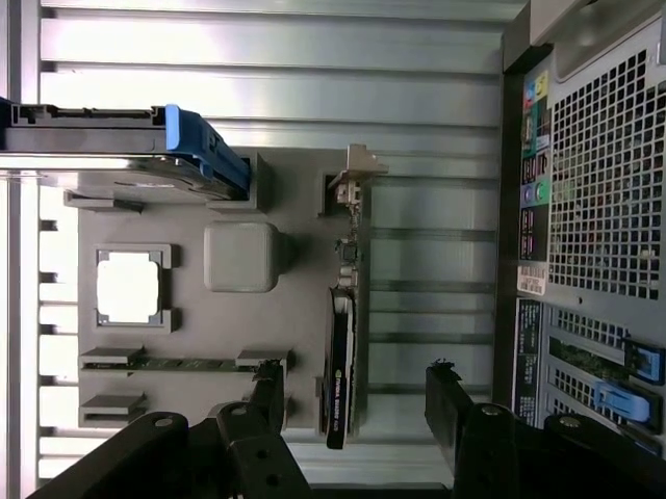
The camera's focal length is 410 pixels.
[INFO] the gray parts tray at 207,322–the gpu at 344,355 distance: 12.6 cm
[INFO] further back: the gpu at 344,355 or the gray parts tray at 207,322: the gray parts tray
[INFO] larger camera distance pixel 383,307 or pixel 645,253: pixel 383,307
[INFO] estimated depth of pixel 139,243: 30.3 cm
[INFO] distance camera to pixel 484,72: 30.5 cm
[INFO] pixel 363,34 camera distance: 30.6 cm
